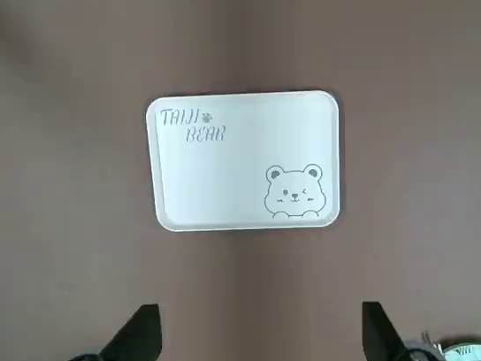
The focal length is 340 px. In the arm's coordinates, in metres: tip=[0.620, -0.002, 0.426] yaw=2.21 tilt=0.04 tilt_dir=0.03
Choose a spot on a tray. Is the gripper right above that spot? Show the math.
Tray: pixel (249, 160)
Going straight down, the gripper lands at: (285, 179)
Offset right in the picture ≈ -0.058 m
Offset up in the picture ≈ 0.032 m
Picture right, in the arm's axes = (cos(yaw), sin(yaw)) = (cos(2.21), sin(2.21)) = (-0.597, 0.803)
Picture up, in the arm's axes = (-sin(yaw), cos(yaw)) = (-0.803, -0.597)
Move = offset right · picture right + offset up · picture up = -0.058 · (-0.597, 0.803) + 0.032 · (-0.803, -0.597) = (0.009, -0.066) m
New position = tip + move = (0.620, -0.002) + (0.009, -0.066) = (0.629, -0.068) m
Distance to move = √(0.009² + (-0.066)²) = 0.067 m
Lined up (within 0.02 m)? 0.067 ≥ 0.02, so no
